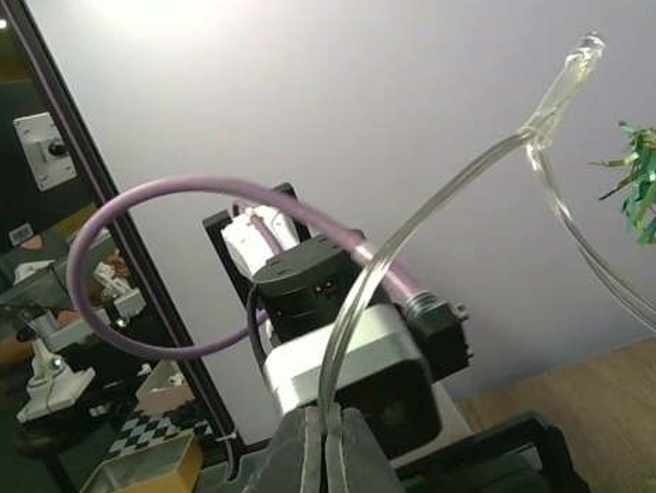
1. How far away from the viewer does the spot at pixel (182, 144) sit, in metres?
Looks like 0.779 m.
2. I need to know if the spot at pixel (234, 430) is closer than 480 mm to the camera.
No.
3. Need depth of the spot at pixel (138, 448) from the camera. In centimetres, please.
102.4 cm from the camera.
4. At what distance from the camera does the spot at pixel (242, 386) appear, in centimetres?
The camera is 91.4 cm from the spot at pixel (242, 386).
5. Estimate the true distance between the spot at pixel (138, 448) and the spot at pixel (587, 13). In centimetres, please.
103.5 cm or so.
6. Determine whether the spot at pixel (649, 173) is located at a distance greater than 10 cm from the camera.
Yes.
